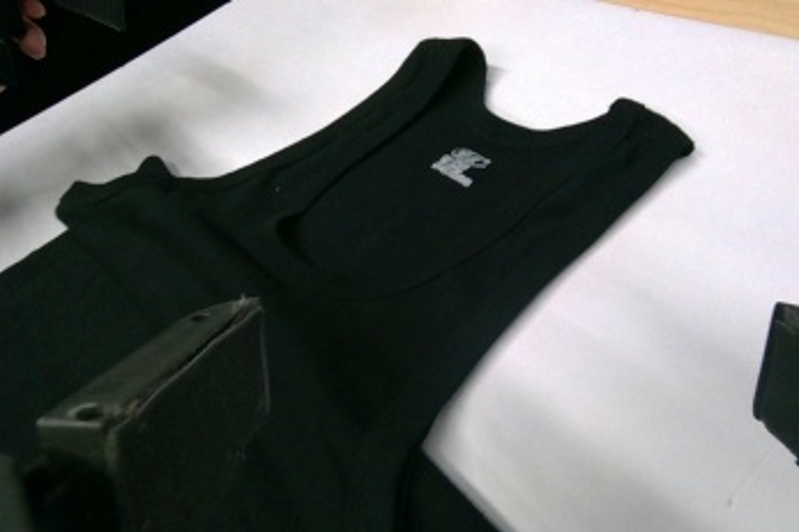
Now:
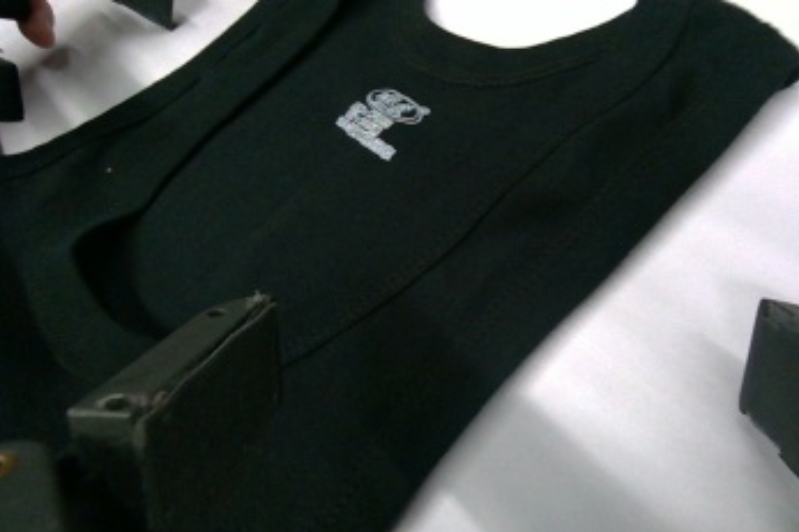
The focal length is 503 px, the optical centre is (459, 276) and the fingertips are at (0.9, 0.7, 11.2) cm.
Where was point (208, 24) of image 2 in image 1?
[331, 106]
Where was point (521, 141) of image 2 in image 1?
[545, 177]
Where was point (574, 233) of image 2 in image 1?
[576, 221]
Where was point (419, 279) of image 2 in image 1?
[492, 244]
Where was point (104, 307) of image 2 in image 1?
[302, 258]
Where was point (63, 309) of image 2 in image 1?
[269, 260]
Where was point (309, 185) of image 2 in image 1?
[418, 199]
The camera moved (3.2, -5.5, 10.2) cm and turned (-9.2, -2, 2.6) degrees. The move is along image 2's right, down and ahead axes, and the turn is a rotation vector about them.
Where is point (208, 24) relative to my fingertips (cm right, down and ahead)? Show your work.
In image 1: (331, 106)
Lens distortion: small
Corrected for the turn = (331, 106) rotated by (9.2, 2, -2.6) degrees = (331, 18)
Disparity in x = 331 - 208 = 123 px
Pixels from centre = 331 - 459 = -128 px
Depth = (focal length × move right - pixels from centre × move ahead) / disparity = (503 × 3.2 - (-128) × 10.2) / 123 = (1609.6 - (-1305.6)) / 123 = 2915.2 / 123 = 23.7 cm
Right of the camera ≈ -12.0 cm
Down from the camera ≈ -12.0 cm
Offset = (right, down, depth) - fingertips = (-12.0, -12.0, 23.7) - (0.9, 0.7, 11.2) = (-12.9, -12.7, 12.5) cm
Is that point where the fingertips would close? no
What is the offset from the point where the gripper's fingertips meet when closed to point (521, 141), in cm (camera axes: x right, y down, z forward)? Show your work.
In image 1: (545, 177)
Lens distortion: small
Corrected for the turn = (545, 177) rotated by (9.2, 2, -2.6) degrees = (561, 84)
Disparity in y = 84 - 141 = -57 px
Pixels from centre = 84 - 276 = -192 px
Depth = (focal length × move down - pixels from centre × move ahead) / disparity = (503 × (-5.5) - (-192) × 10.2) / (-57) = (-2766.5 - (-1958.4)) / (-57) = -808.1 / (-57) = 14.2 cm
Right of the camera = (x - centre x) × depth / focal length = (521 - 459) × 14.2 / 503 = 1.8 cm
Down from the camera = (y - centre y) × depth / focal length = (141 - 276) × 14.2 / 503 = -3.8 cm
Offset = (right, down, depth) - fingertips = (1.8, -3.8, 14.2) - (0.9, 0.7, 11.2) = (0.9, -4.5, 3.0) cm
Is that point where the fingertips would close? no
